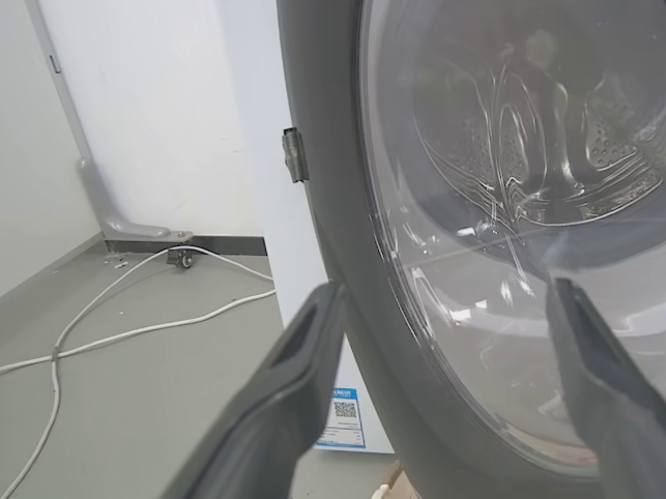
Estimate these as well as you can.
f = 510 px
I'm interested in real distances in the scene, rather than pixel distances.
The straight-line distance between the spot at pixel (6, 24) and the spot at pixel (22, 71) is 9.1 centimeters.
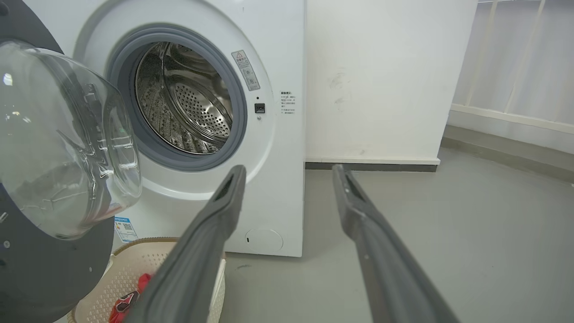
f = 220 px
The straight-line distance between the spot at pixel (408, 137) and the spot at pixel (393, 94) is 23.2 centimeters.
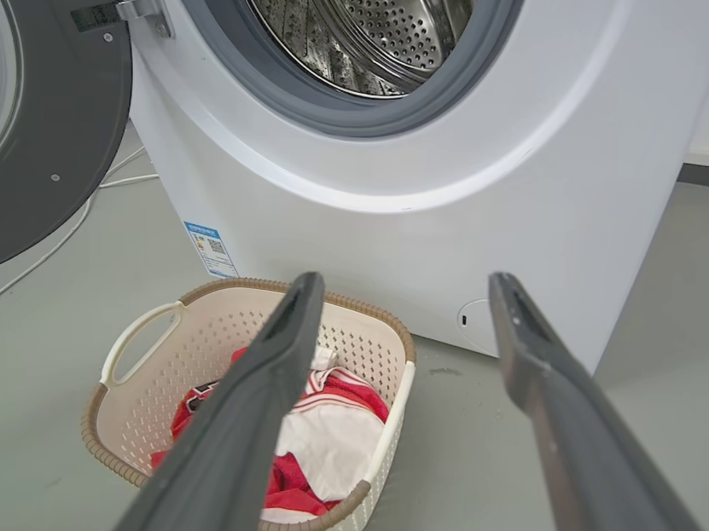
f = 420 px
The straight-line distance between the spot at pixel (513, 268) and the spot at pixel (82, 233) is 96.0 centimeters.
